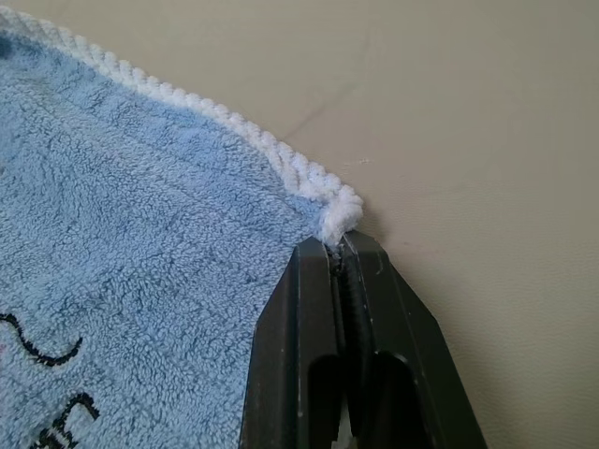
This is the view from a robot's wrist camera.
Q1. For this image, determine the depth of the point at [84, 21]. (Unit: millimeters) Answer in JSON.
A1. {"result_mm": 160}

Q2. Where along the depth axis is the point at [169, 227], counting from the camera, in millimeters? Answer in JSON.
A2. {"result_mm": 101}

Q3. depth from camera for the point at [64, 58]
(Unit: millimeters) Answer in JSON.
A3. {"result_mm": 134}

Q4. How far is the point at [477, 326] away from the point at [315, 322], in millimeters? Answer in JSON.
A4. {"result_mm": 51}

